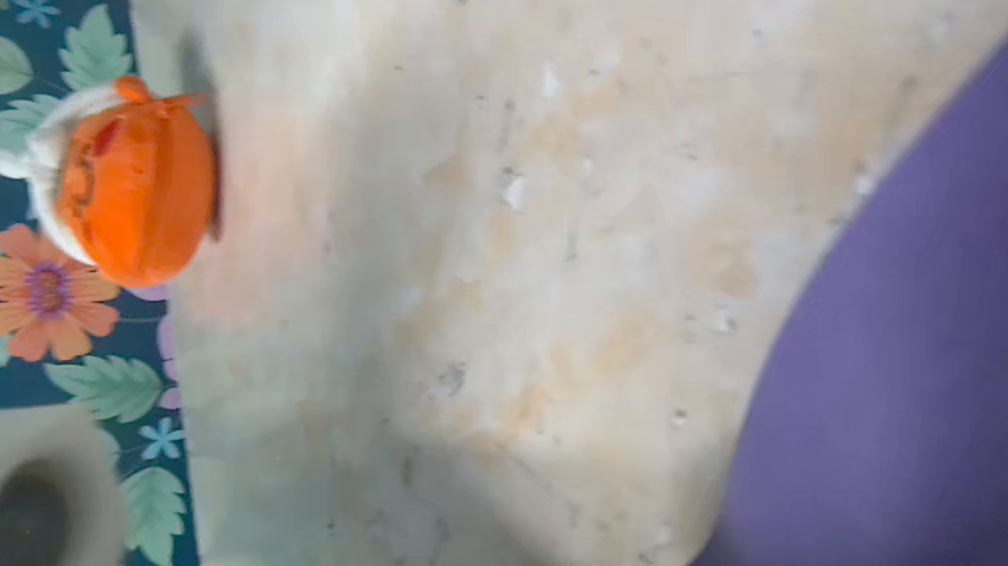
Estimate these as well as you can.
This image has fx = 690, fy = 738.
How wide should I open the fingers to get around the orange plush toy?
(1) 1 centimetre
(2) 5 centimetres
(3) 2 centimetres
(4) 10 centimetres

(4)

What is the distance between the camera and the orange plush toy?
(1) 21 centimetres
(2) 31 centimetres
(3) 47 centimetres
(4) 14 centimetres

(2)

